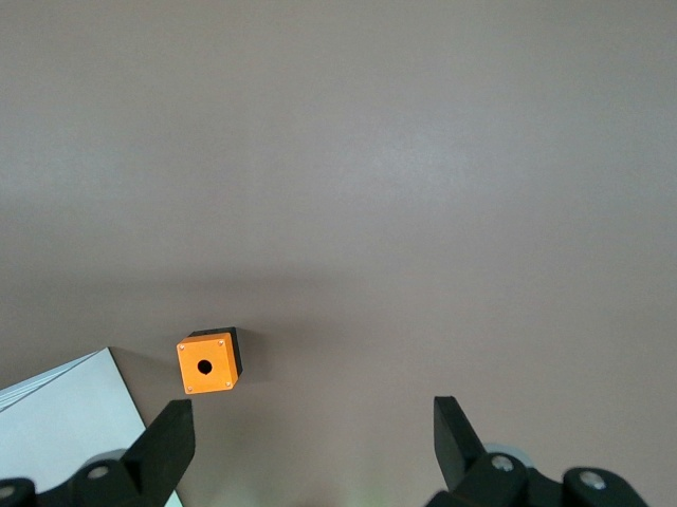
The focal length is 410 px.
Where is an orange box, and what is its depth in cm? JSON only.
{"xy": [209, 361], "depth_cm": 59.6}
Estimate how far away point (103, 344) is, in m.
0.651
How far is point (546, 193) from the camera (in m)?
0.608
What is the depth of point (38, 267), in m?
0.638
